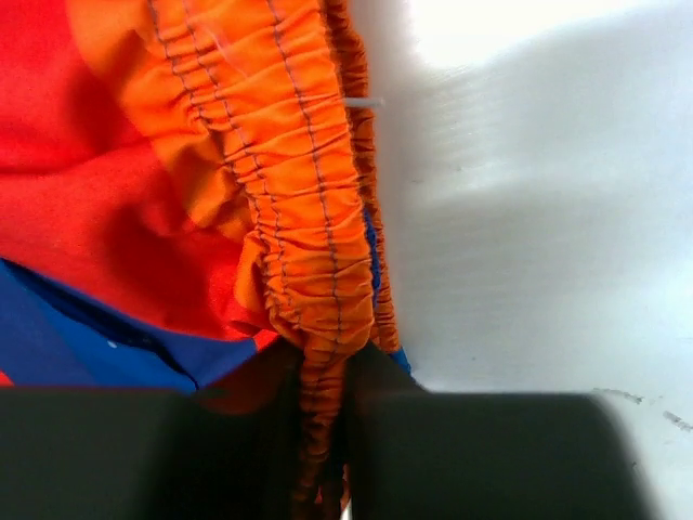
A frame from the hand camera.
Q: Give me the depth of the gathered orange waistband at (314, 271). Use inches. Digits only. It may not be in the frame, in which case answer N/A.
A: 3.9
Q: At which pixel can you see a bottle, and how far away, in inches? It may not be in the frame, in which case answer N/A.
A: N/A
